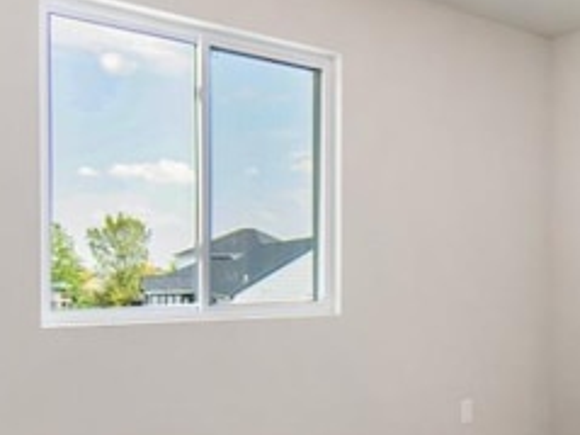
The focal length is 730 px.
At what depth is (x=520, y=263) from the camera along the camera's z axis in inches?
158

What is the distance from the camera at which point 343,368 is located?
3317 mm

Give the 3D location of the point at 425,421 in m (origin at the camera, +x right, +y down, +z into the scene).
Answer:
(0.69, 1.03, 3.56)

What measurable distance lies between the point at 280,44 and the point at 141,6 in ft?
2.08

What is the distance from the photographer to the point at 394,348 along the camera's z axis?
3.49 metres

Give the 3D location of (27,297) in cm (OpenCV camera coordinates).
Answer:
(-88, 29, 261)

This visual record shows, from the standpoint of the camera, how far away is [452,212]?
3760 mm

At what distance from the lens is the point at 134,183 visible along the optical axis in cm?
298

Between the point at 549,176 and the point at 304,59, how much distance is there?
1.70 meters

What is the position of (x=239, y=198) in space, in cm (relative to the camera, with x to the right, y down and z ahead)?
(-20, -7, 323)

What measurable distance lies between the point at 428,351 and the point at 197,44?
1788mm

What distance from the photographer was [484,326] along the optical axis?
3.84 metres

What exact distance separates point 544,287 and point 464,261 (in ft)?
2.26

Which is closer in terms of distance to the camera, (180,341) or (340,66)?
(180,341)

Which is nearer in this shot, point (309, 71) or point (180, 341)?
point (180, 341)

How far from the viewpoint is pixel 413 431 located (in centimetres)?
351

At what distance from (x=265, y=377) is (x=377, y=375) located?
24.1 inches

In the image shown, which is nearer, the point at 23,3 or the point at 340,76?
the point at 23,3

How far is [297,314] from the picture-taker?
3.23 metres

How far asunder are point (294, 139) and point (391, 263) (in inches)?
29.3

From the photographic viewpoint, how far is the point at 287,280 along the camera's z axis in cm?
334
